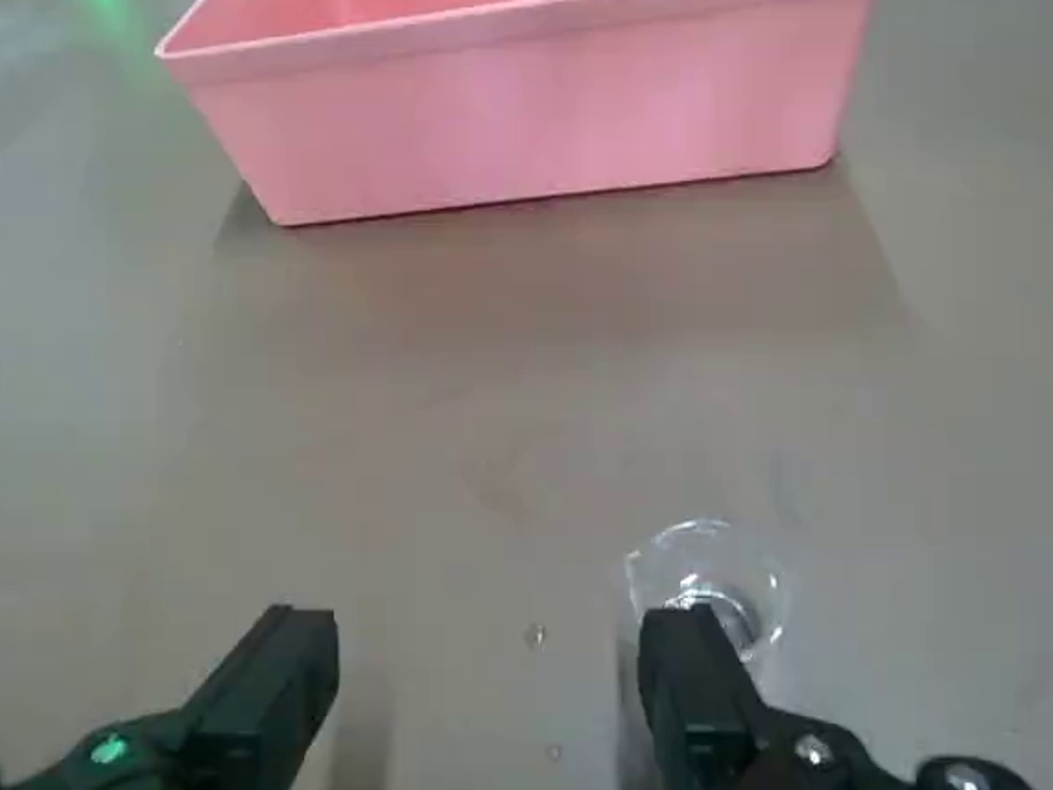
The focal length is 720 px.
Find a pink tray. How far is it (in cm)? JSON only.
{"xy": [371, 82], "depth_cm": 31.9}
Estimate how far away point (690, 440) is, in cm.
26.3
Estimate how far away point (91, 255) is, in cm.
40.9
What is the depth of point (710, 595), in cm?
22.4
